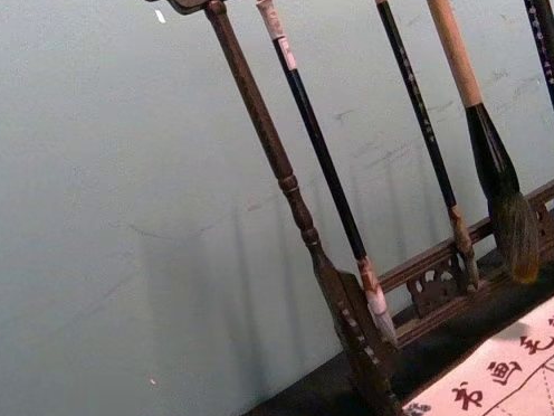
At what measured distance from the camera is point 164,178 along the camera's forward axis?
0.30m

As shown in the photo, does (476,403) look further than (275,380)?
No

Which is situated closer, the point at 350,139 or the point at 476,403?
the point at 476,403

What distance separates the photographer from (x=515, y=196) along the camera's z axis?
24.4cm

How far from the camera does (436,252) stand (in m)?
0.26

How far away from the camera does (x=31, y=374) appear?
0.943 feet

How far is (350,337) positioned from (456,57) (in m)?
0.16

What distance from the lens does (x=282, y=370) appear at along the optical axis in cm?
33.7

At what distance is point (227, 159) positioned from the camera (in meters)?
0.31

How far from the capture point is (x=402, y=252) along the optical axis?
1.191ft

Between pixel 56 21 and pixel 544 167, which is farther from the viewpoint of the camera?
pixel 544 167

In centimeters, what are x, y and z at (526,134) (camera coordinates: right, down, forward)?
(23.5, -6.9, 40.9)

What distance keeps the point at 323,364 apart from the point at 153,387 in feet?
0.41

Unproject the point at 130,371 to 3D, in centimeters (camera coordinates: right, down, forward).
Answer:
(-10.2, 11.4, 30.6)

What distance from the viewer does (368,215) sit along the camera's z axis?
35.2 cm

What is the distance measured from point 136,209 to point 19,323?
10.3 centimetres

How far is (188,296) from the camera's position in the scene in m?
0.31

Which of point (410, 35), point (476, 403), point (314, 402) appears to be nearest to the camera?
point (476, 403)

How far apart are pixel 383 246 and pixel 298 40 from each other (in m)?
0.17

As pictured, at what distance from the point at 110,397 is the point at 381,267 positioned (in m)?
0.22

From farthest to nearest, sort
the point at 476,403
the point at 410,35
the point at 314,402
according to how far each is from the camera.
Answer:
the point at 410,35
the point at 314,402
the point at 476,403

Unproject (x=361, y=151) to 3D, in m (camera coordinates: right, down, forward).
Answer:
(0.067, -0.045, 0.347)

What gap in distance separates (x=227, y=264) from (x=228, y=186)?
0.06 meters
